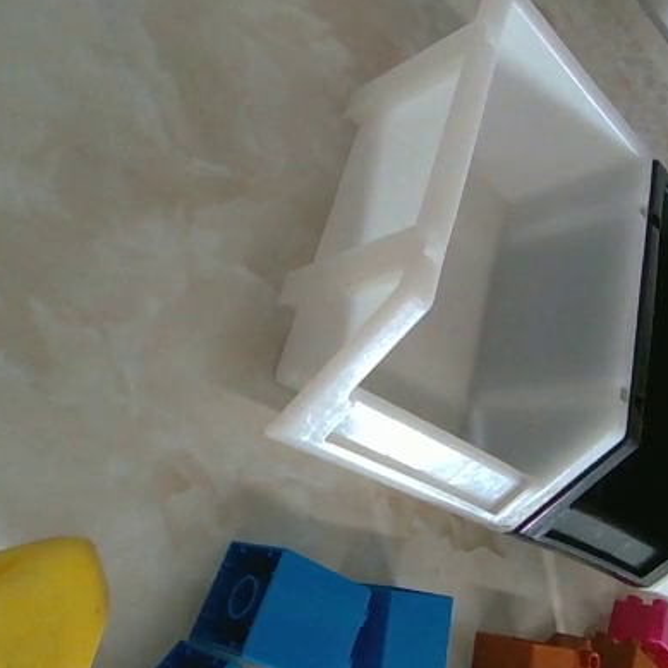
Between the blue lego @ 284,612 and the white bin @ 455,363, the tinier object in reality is the blue lego.
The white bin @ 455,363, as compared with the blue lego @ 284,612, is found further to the right in the image.
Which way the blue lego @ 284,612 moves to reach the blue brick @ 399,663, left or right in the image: right.
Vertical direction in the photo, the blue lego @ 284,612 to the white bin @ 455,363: up.
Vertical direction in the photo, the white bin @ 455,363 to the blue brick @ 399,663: down.
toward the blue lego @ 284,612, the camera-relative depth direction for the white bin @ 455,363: closer
